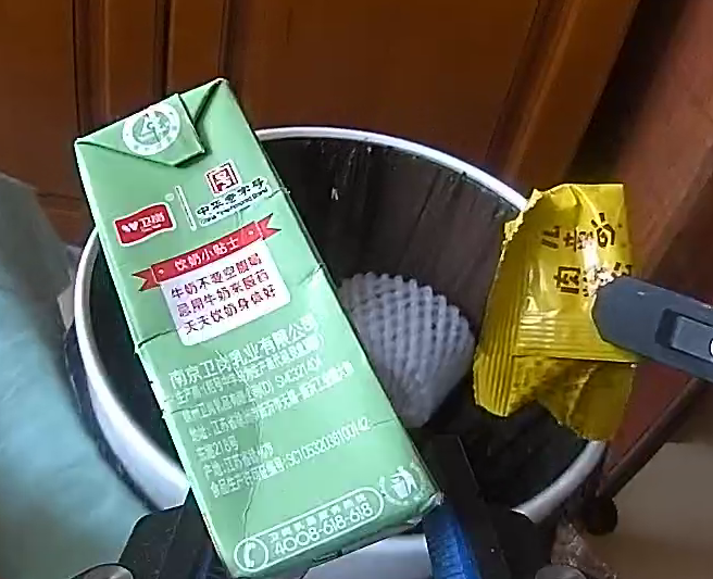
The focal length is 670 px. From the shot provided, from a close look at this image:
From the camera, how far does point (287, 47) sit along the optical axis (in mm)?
672

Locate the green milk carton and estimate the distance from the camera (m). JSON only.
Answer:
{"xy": [254, 334], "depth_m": 0.093}

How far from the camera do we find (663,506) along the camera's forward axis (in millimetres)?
896

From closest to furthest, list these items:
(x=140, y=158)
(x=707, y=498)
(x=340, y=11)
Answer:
(x=140, y=158) < (x=340, y=11) < (x=707, y=498)

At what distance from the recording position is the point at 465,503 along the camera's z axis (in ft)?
0.309

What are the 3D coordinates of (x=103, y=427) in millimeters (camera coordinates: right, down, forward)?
(-73, 40, 183)

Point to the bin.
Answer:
(151, 411)

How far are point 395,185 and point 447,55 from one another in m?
0.422

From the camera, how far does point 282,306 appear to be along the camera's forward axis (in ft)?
0.311

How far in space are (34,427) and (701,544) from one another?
37.86 inches

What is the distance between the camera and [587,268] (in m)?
0.157

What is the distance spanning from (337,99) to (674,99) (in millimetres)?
385

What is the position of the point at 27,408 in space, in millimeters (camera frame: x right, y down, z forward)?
(-103, 38, 192)

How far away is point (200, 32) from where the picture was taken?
64.0cm

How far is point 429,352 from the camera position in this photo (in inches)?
11.36

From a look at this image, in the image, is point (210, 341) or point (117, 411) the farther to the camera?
point (117, 411)

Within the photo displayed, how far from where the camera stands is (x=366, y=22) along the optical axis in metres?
0.651

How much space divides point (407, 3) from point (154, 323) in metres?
0.621

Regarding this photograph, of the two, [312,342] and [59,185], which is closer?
[312,342]
